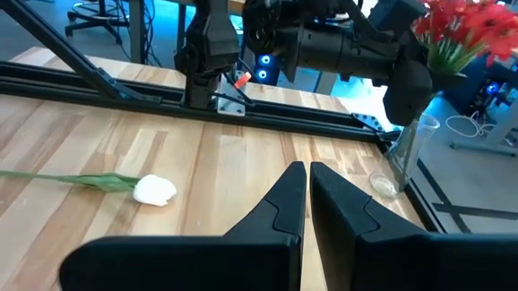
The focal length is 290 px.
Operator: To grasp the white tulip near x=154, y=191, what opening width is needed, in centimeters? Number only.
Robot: 4.4
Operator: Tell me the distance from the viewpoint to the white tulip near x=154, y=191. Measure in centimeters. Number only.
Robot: 35.5
